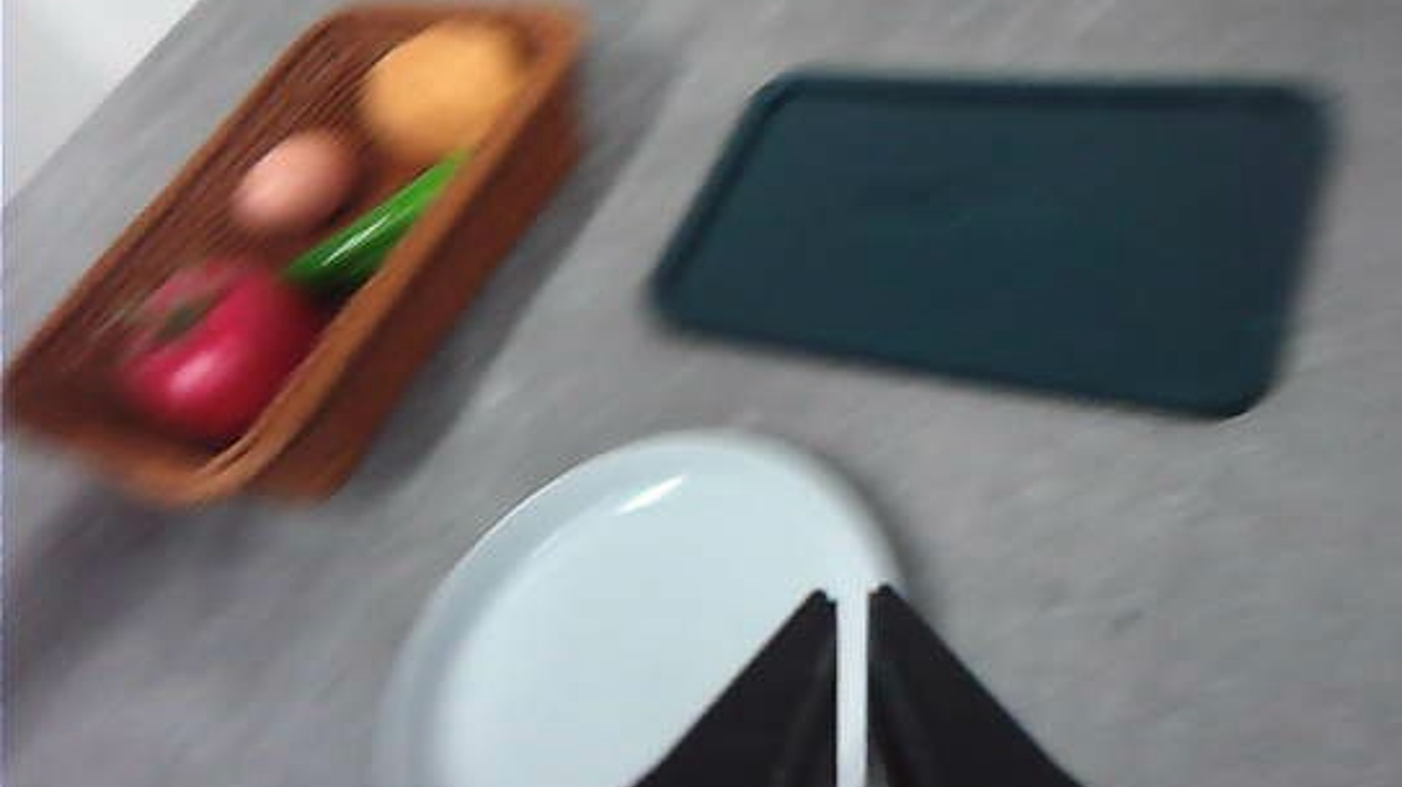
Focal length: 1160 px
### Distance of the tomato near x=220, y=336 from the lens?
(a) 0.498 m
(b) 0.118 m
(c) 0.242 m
(a) 0.498 m

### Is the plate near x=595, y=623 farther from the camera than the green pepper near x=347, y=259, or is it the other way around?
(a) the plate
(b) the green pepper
(b) the green pepper

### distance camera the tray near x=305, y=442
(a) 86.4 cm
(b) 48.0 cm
(b) 48.0 cm

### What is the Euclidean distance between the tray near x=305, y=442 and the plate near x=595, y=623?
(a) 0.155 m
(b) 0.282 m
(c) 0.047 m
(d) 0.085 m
(a) 0.155 m

